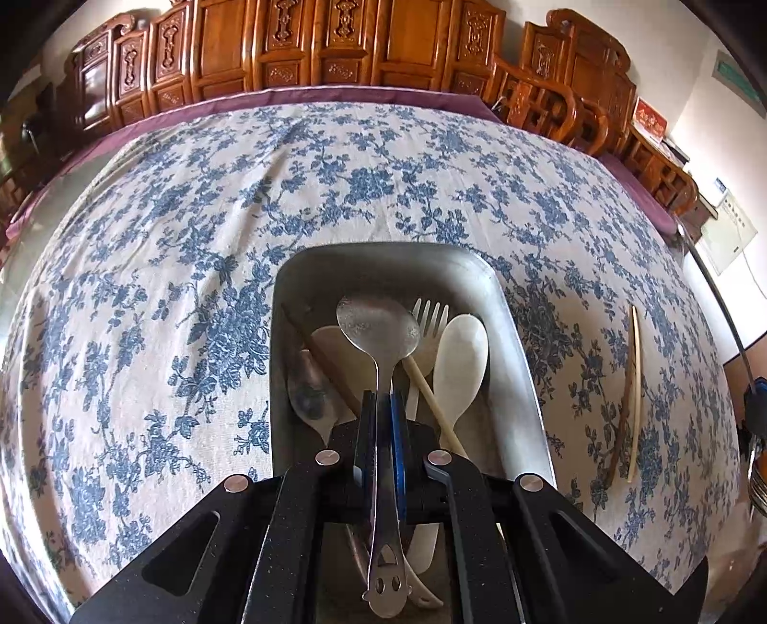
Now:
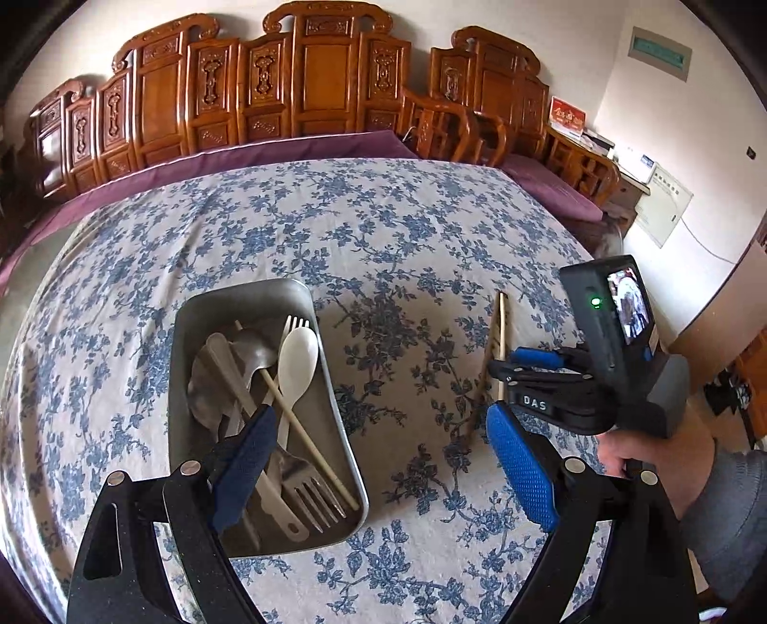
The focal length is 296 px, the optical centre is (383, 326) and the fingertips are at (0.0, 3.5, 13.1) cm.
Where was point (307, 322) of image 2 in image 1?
[462, 310]
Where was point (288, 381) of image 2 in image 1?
[446, 389]
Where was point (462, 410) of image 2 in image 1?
[608, 440]
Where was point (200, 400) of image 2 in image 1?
[311, 396]
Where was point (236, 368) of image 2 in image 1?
[371, 359]
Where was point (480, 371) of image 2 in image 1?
[623, 395]
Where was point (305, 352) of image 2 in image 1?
[471, 351]
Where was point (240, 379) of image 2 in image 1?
[377, 375]
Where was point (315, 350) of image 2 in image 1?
[484, 350]
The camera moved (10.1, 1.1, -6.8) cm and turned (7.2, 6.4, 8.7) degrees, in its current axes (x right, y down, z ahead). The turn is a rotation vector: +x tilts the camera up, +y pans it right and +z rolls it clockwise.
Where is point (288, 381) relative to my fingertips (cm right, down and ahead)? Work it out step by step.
Match in image 1: (446, 389)
Lens distortion: small
With the camera's turn undone = (446, 389) rotated by (-7.2, -6.4, -8.7) degrees = (425, 419)
Disparity in x = 425 - 288 = 137 px
Pixels from centre = 425 - 383 = 42 px
Depth = (focal length * move right - pixels from centre * move ahead) / disparity = (296 * 10.1 - 42 * (-6.8)) / 137 = (2989.6 - (-285.6)) / 137 = 3275.2 / 137 = 23.9 cm
Right of the camera ~ -8.0 cm
Down from the camera ~ 4.6 cm
Offset = (right, down, depth) - fingertips = (-8.0, 4.6, 23.9) - (0.0, 3.5, 13.1) = (-8.0, 1.1, 10.8) cm
Is that point where the fingertips would close? no
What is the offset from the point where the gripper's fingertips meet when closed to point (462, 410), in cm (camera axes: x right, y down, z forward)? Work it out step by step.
Match in image 1: (608, 440)
Lens distortion: too large to triangulate
Depth by eye ~ 24.5 cm
Right of the camera ~ 7.0 cm
Down from the camera ~ 7.3 cm
Offset = (right, down, depth) - fingertips = (7.0, 7.3, 24.5) - (0.0, 3.5, 13.1) = (7.0, 3.8, 11.4) cm
Is that point where the fingertips would close? no
